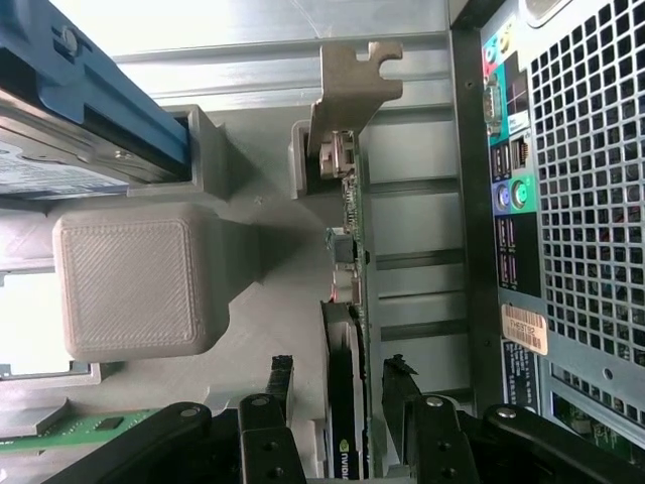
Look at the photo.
The memory stick at x=81, y=430 or the spot at pixel x=598, y=360: which one is nearer the camera?
the spot at pixel x=598, y=360
how far is the hard drive at x=81, y=131 from the gpu at x=348, y=252 in real life
0.09 m
Need depth of the gpu at x=348, y=252 from the camera.
0.14 m
For the hard drive at x=81, y=131 and the spot at pixel x=547, y=45, whose distance to the camera is larger?
the spot at pixel x=547, y=45
